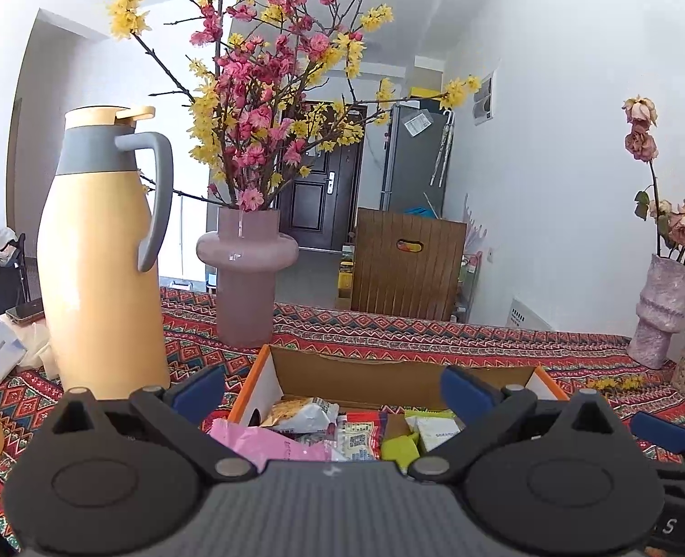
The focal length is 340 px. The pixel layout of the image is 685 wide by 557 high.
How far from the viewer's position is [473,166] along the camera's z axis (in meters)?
2.270

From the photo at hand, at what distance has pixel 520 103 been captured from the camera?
149.6 centimetres

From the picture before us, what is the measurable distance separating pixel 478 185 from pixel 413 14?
70.29 inches

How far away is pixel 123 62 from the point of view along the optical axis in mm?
2201

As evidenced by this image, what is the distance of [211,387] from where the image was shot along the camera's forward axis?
0.116 meters

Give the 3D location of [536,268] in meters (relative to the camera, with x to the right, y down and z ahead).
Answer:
(0.879, -0.047, 1.358)

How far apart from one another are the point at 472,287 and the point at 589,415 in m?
2.183

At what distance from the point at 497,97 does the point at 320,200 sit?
321.6 cm

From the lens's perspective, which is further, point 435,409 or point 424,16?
point 424,16

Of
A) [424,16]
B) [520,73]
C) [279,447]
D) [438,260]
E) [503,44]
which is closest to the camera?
[279,447]

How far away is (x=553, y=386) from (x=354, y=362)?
0.232 meters

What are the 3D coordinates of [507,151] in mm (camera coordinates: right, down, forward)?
(953, -735, 1695)

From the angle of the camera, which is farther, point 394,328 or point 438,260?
point 438,260

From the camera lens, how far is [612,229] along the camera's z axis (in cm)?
85.4

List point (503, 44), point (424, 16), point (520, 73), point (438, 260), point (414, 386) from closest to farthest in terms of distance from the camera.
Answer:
1. point (414, 386)
2. point (438, 260)
3. point (520, 73)
4. point (503, 44)
5. point (424, 16)

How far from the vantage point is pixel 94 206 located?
234mm

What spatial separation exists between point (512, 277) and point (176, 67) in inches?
116.29

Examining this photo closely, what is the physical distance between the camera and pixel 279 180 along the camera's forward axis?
17.97 inches

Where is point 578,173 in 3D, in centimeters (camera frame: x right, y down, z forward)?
(92.0, -41.2, 104.3)

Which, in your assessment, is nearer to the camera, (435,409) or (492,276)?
(435,409)

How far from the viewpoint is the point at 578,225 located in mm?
1055

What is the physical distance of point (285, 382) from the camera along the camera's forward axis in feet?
1.206

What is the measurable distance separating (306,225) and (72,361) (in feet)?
15.193
